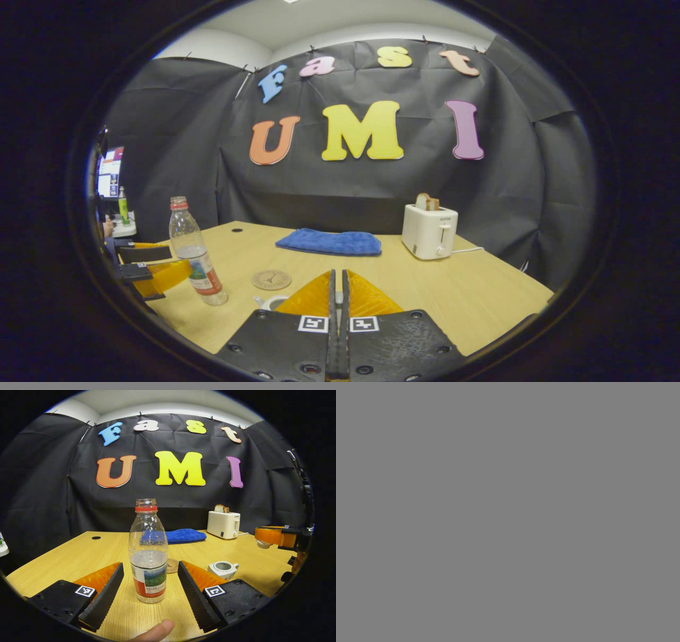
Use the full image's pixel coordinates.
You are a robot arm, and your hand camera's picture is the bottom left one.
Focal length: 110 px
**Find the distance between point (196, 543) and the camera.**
521 millimetres

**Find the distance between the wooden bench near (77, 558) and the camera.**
261 millimetres

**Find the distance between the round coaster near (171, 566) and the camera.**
303 millimetres

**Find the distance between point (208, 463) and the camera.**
715 millimetres

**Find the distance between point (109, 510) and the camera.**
636 millimetres

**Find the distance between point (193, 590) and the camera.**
81 millimetres

